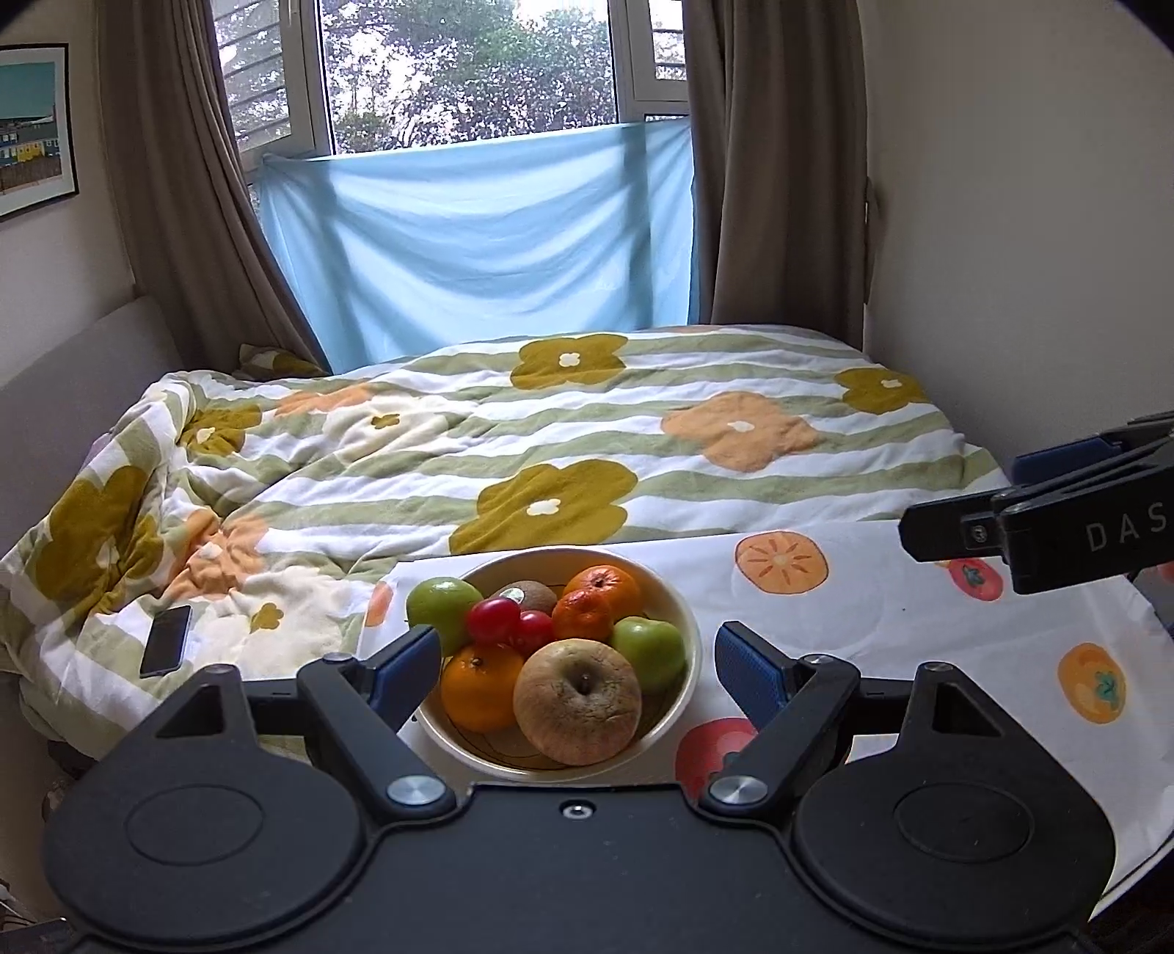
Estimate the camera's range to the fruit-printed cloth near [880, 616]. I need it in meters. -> 0.386 m or so.
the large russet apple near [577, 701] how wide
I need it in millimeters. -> I'd put it at 70 mm.
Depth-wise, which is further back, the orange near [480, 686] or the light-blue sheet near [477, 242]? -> Probably the light-blue sheet.
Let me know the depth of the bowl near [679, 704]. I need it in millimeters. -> Somewhere near 309 mm.
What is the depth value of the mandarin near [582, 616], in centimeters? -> Somewhere near 33.4 cm.
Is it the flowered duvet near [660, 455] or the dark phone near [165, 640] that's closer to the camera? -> The dark phone sits closer.
